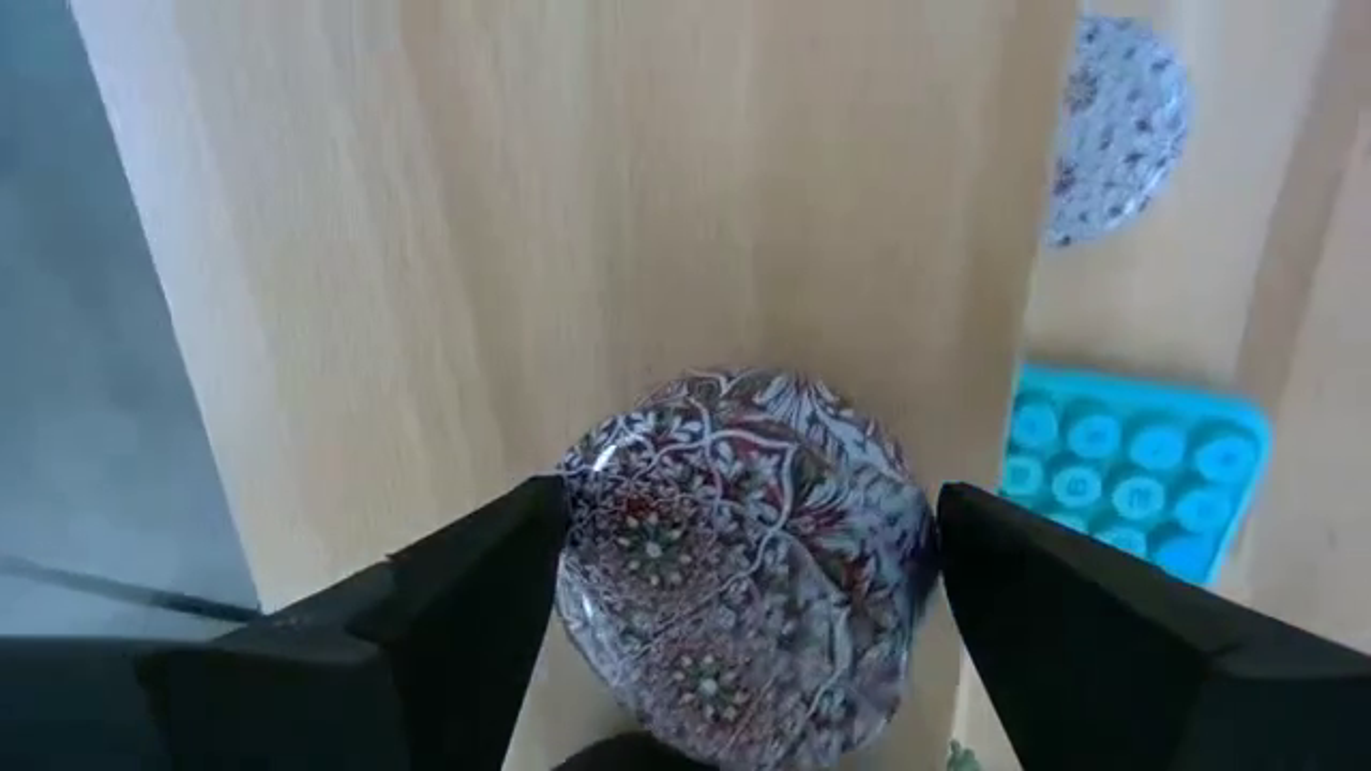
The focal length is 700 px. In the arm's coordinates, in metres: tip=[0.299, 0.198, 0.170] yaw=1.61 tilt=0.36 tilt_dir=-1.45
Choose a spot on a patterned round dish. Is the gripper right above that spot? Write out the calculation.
Patterned round dish: pixel (737, 560)
Going straight down, the gripper lands at: (755, 513)
Offset right in the picture ≈ 0.000 m
Offset up in the picture ≈ -0.001 m
Picture right, in the arm's axes = (cos(yaw), sin(yaw)) = (cos(1.61), sin(1.61)) = (-0.039, 0.999)
Picture up, in the arm's axes = (-sin(yaw), cos(yaw)) = (-0.999, -0.039)
Move = offset right · picture right + offset up · picture up = 0.000 · (-0.039, 0.999) + (-0.001) · (-0.999, -0.039) = (0.001, 0.000) m
Target = tip + move = (0.299, 0.198) + (0.001, 0.000) = (0.300, 0.198) m
Length of the move = √(0.001² + 0.000²) = 0.001 m
Lined up (within 0.02 m)? 0.001 < 0.02, so yes
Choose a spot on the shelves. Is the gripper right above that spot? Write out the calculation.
Shelves: pixel (579, 236)
Going straight down, the gripper lands at: (755, 513)
Offset right in the picture ≈ -0.043 m
Offset up in the picture ≈ 0.038 m
Picture right, in the arm's axes = (cos(yaw), sin(yaw)) = (cos(1.61), sin(1.61)) = (-0.039, 0.999)
Picture up, in the arm's axes = (-sin(yaw), cos(yaw)) = (-0.999, -0.039)
Move = offset right · picture right + offset up · picture up = -0.043 · (-0.039, 0.999) + 0.038 · (-0.999, -0.039) = (-0.036, -0.044) m
Target = tip + move = (0.299, 0.198) + (-0.036, -0.044) = (0.263, 0.154) m
Length of the move = √((-0.036)² + (-0.044)²) = 0.057 m
Lined up (within 0.02 m)? 0.057 ≥ 0.02, so no
